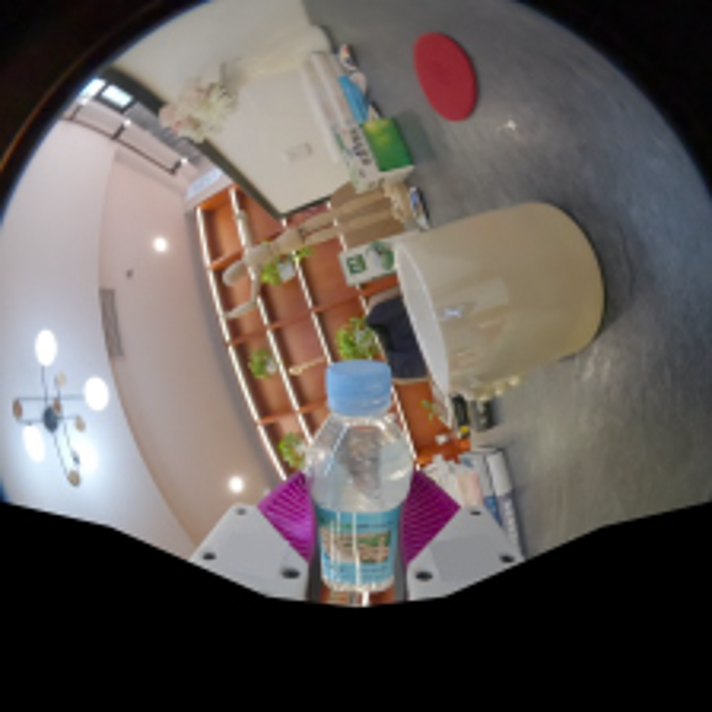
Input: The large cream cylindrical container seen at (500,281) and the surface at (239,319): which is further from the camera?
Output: surface at (239,319)
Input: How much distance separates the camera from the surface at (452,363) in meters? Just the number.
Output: 0.102
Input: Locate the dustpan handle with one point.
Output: can't see any dustpan handle
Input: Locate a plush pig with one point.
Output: not found
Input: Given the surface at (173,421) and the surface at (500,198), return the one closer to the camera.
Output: surface at (500,198)
